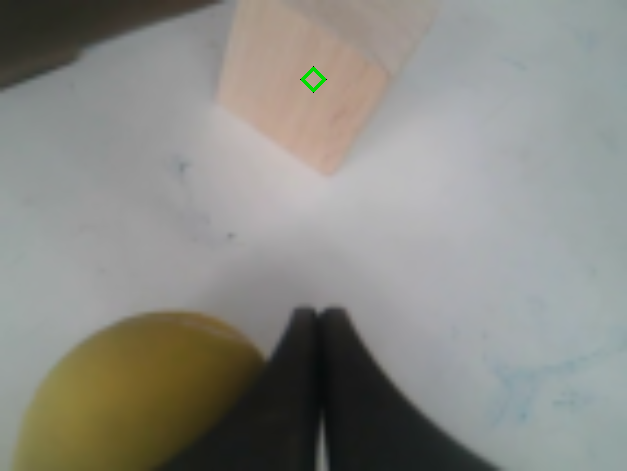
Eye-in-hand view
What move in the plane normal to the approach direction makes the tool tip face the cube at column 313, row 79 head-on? Slide 0.1 cm left and 5.6 cm up.
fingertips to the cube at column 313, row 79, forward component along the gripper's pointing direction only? Close to 8.3 cm.
